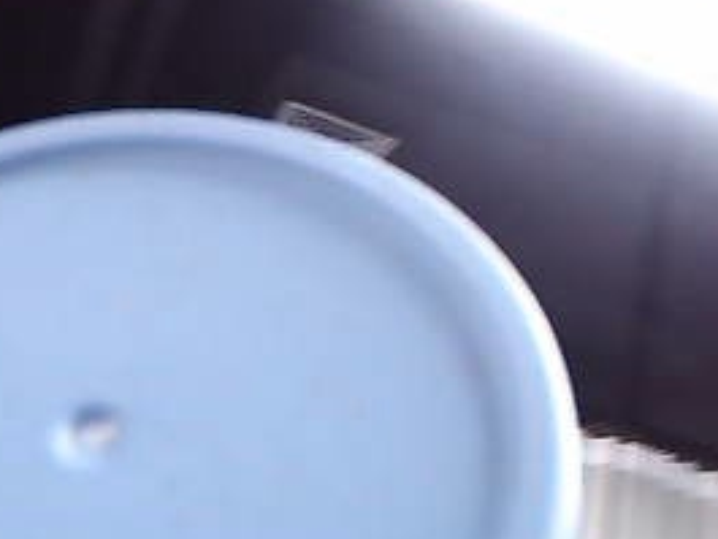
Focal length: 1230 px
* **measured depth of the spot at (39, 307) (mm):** 84
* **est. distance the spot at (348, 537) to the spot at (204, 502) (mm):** 9
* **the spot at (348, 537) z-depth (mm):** 73
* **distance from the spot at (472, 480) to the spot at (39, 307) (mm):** 32
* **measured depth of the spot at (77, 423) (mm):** 78
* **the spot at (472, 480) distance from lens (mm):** 76
